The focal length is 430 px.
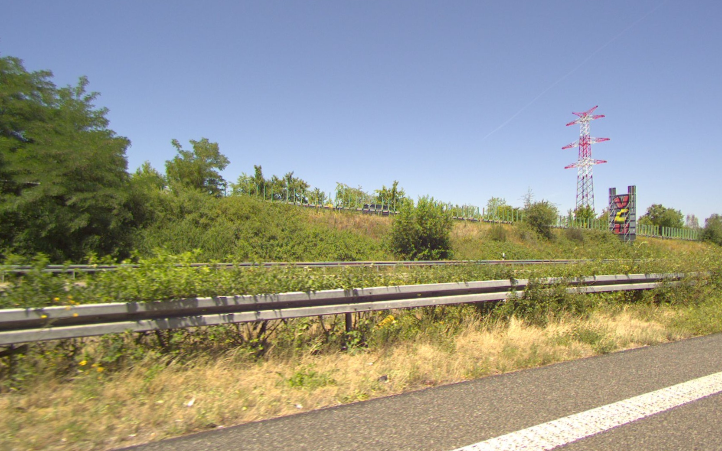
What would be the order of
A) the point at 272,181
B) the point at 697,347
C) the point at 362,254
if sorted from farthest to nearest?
the point at 272,181
the point at 362,254
the point at 697,347

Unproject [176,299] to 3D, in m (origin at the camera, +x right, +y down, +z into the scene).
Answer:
(-1.95, 0.75, 4.46)

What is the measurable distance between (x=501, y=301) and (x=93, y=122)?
32.9 meters

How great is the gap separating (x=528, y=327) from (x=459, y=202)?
128 ft

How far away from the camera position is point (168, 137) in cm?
3211

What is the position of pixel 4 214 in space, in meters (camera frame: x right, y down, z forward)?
(-17.40, -0.53, 20.59)

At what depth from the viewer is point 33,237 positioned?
21.2 m

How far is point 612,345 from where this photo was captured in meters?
6.05

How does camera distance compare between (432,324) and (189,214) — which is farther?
(189,214)

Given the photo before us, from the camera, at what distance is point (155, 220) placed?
2500 cm

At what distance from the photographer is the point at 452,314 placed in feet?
21.2

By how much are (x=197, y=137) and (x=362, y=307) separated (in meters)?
30.5

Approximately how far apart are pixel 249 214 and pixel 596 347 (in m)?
27.0

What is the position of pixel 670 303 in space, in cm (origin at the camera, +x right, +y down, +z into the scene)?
(694, 167, 964)

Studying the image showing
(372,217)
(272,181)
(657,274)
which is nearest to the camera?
(657,274)

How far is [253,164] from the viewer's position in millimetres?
44220

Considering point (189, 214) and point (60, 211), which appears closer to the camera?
point (60, 211)

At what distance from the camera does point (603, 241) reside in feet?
157

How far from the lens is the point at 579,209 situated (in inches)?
2560

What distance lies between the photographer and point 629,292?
28.9 feet

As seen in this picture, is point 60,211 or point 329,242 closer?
point 60,211

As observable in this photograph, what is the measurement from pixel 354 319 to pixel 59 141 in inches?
870

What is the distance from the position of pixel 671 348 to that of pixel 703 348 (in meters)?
0.41
